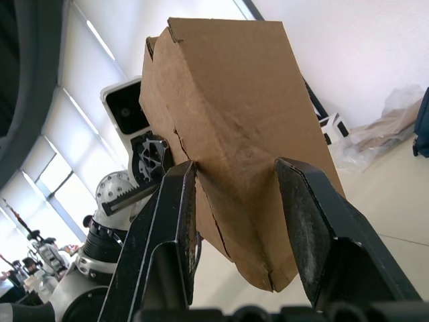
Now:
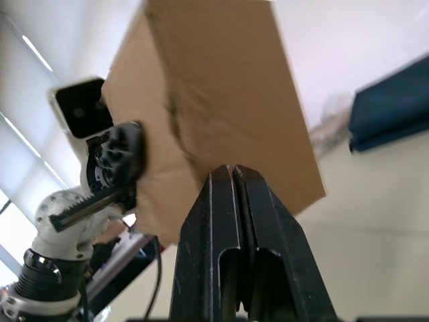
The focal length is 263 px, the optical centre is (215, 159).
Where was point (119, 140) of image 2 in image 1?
moved
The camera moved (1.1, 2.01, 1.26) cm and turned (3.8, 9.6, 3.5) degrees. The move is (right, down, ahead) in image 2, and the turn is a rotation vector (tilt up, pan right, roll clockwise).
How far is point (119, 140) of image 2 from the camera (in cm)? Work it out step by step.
Match in image 1: it moved, so can't triangulate
Depth ≈ 14.7 cm
